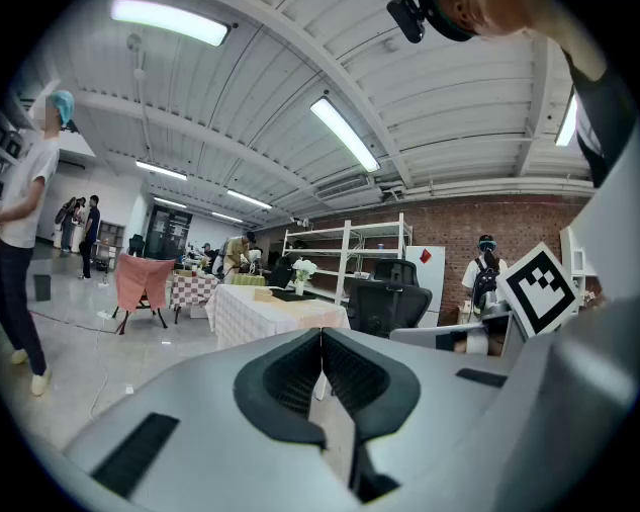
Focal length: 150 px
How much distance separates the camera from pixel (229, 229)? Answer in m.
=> 5.19 metres
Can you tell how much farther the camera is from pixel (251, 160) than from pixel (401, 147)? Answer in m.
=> 0.45 metres
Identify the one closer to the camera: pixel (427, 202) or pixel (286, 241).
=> pixel (427, 202)
